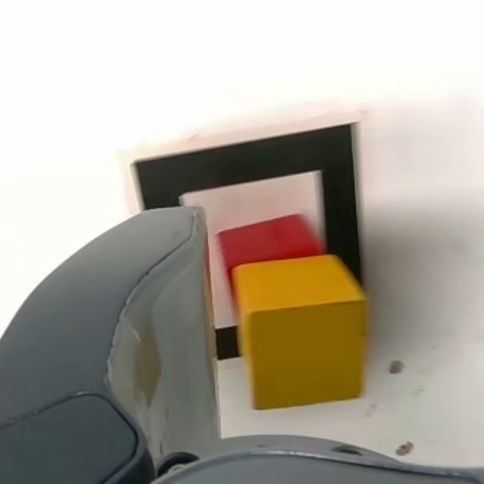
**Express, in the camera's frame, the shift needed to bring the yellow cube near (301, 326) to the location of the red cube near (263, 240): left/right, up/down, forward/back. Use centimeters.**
left 0.8 / up 3.2 / forward 4.7

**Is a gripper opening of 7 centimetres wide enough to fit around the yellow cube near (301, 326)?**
Yes

